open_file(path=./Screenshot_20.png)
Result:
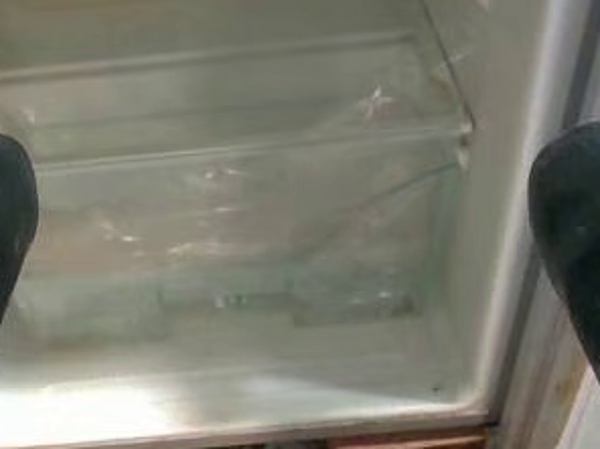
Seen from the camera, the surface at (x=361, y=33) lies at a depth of 679 millimeters.
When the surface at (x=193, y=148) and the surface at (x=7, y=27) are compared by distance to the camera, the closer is the surface at (x=193, y=148).
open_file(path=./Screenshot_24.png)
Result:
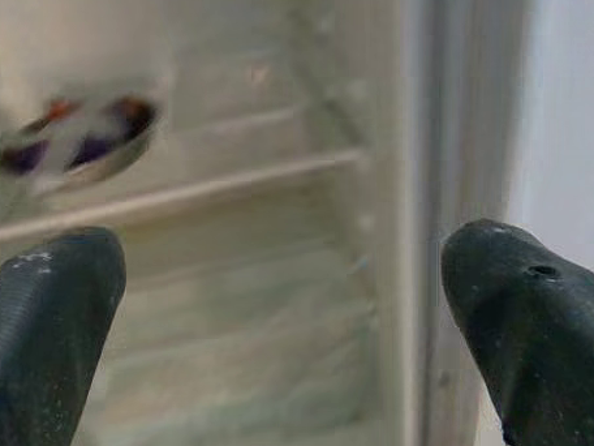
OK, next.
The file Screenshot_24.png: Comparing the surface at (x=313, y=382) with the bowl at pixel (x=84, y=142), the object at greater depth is the surface at (x=313, y=382).
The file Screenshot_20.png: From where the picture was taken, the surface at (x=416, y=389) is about 701 millimeters away.
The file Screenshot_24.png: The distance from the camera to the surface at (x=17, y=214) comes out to 444 millimeters.
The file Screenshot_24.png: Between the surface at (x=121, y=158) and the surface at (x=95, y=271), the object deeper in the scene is the surface at (x=121, y=158).
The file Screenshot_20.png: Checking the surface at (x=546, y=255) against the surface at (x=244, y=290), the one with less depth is the surface at (x=546, y=255).
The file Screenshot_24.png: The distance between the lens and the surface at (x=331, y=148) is 467 millimeters.
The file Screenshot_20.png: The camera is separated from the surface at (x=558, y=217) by 99 millimeters.
